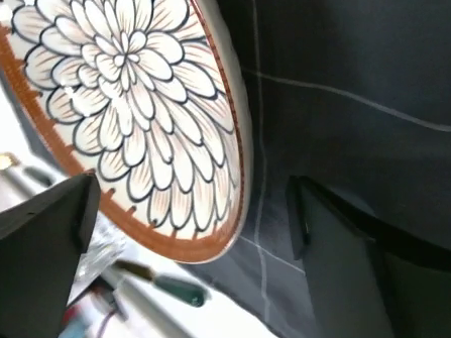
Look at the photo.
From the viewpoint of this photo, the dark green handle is thirty-one centimetres away.
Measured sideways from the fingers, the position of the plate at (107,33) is five centimetres left.
